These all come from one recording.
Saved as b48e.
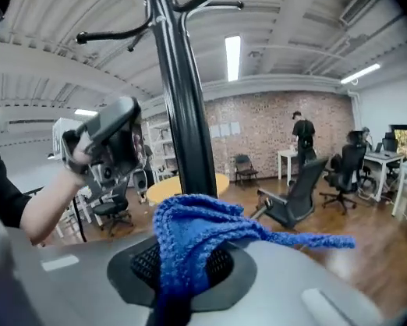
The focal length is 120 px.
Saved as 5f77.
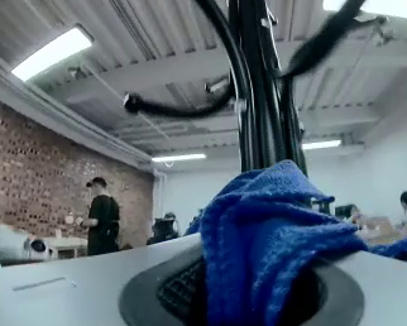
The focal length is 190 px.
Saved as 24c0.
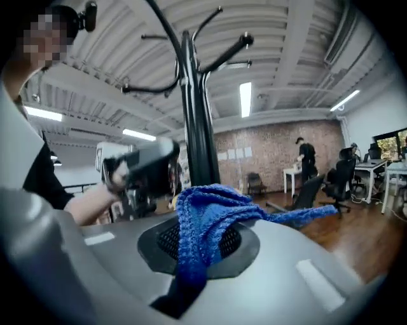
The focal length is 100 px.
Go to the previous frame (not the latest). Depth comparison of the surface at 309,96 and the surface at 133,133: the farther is the surface at 133,133.
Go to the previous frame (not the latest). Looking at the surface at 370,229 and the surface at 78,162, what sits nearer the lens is the surface at 370,229.
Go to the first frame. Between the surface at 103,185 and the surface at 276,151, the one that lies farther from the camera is the surface at 276,151.
